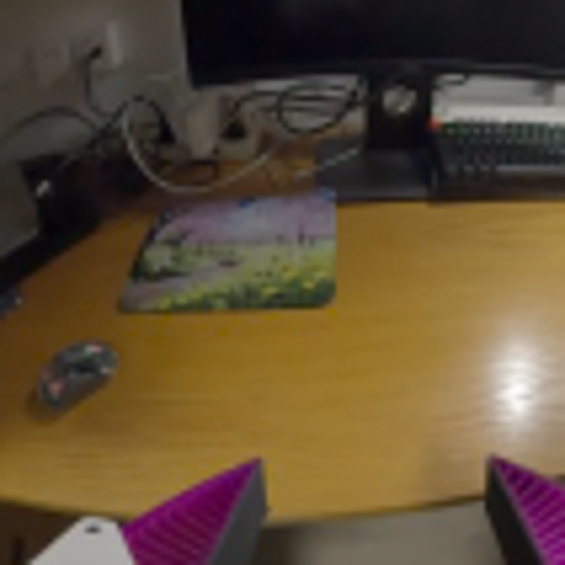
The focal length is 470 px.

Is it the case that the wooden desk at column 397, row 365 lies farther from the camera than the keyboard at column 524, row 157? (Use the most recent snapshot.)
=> No.
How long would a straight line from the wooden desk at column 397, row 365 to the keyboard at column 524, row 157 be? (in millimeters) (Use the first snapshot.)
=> 386 mm.
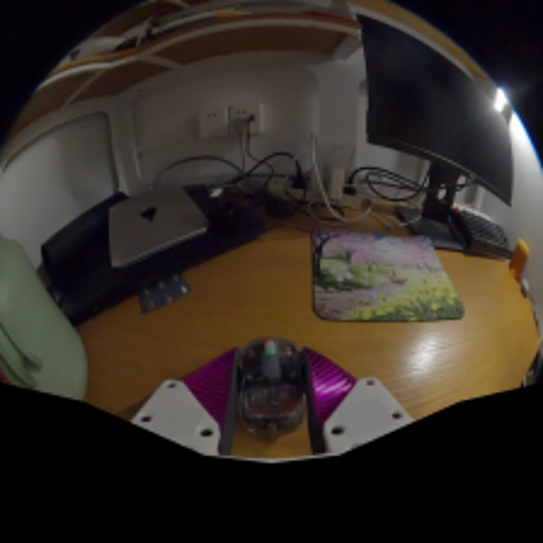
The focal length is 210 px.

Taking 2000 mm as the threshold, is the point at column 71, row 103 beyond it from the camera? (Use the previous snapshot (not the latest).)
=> No.
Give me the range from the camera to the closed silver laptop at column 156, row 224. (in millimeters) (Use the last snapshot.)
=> 333 mm.
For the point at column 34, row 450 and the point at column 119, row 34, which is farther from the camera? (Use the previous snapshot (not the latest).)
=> The point at column 119, row 34.
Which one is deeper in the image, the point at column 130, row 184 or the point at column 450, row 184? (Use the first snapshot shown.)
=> The point at column 130, row 184.
